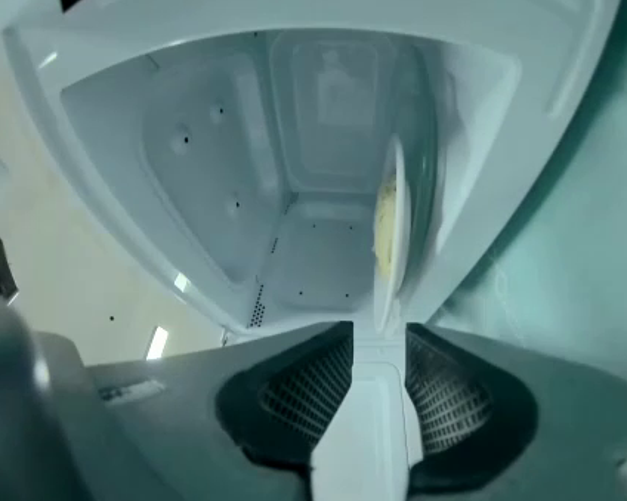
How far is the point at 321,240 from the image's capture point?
35.8 centimetres

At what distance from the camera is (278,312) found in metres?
0.29

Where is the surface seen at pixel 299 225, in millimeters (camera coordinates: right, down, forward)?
(-24, -41, 380)

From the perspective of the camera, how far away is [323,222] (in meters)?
0.38

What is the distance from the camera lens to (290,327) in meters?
0.27

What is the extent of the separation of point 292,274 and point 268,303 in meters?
0.05

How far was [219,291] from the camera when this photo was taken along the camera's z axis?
238mm

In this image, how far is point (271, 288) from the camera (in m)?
0.31

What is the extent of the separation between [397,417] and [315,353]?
20.8 cm

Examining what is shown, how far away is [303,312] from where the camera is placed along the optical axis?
0.928 feet

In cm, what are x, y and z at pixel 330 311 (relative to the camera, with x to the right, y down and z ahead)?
(1.9, 7.5, 27.9)

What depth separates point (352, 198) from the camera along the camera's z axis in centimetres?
38.2

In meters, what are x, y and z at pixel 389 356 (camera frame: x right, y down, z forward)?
(0.082, 0.127, 0.244)

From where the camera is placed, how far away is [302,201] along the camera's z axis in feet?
1.31

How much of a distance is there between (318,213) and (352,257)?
0.363 feet
